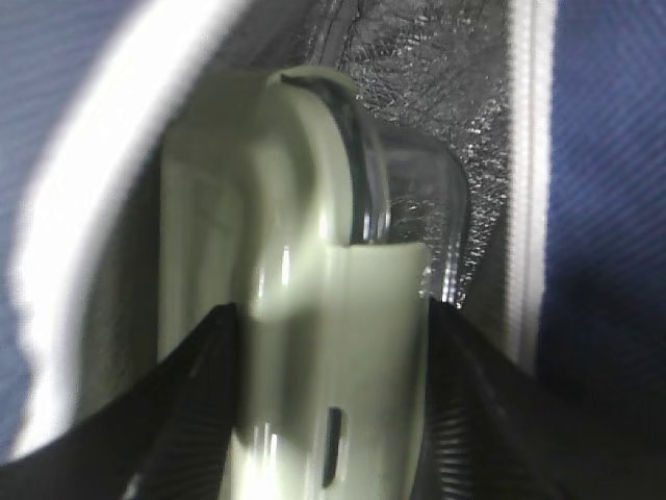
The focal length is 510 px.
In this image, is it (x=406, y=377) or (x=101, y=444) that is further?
(x=406, y=377)

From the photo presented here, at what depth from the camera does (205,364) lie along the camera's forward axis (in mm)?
91

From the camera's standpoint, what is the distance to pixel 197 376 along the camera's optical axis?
86 millimetres

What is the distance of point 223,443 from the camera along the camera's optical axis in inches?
4.03

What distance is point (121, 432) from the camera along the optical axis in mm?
70

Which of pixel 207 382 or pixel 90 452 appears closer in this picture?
pixel 90 452

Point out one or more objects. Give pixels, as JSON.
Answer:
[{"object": "lunch box", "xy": [312, 271]}]

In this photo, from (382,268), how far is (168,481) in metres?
0.05

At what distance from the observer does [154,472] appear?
0.212 feet

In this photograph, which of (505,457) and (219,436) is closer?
(505,457)

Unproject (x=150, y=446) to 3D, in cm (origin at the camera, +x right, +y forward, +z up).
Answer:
(-2.4, 6.7, -2.8)

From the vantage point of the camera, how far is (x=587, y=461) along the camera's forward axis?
62 millimetres

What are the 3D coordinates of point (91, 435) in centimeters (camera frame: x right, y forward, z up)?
(-3.3, 7.0, -2.8)

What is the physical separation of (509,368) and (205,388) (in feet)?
0.17

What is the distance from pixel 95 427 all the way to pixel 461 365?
0.06m

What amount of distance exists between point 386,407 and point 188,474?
0.139ft

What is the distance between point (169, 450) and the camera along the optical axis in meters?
0.07

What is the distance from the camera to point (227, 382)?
0.343 ft
